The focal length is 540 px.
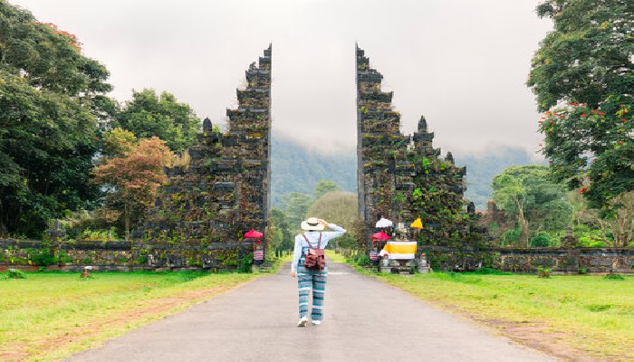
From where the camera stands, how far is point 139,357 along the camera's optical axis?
6801 mm

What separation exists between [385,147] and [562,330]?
24.4 meters

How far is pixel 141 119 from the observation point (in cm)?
5281

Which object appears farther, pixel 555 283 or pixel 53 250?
pixel 53 250

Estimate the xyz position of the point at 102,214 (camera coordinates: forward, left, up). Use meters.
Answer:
(50.88, 20.10, -3.10)

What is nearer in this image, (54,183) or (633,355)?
(633,355)

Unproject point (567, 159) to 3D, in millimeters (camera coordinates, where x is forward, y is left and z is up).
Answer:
(26859, -12409, 1055)

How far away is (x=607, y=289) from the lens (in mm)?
19594

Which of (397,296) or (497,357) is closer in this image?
(497,357)

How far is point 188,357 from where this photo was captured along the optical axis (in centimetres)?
687

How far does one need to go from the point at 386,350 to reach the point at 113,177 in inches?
1610

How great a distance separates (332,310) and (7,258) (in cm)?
2438

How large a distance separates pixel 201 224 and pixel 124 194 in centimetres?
1842

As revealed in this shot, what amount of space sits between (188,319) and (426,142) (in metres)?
24.9

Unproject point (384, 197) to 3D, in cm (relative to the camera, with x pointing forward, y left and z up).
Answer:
(3000, -373, -93)

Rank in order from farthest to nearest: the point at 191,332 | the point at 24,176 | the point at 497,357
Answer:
the point at 24,176 > the point at 191,332 > the point at 497,357

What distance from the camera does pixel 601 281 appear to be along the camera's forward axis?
24156 millimetres

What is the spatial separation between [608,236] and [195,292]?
4915 centimetres

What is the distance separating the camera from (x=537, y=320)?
10.8 metres

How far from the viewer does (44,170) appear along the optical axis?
141 ft

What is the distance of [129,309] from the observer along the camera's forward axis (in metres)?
12.3

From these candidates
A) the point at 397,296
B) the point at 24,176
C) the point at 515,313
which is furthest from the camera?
the point at 24,176

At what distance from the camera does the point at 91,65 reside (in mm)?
45844
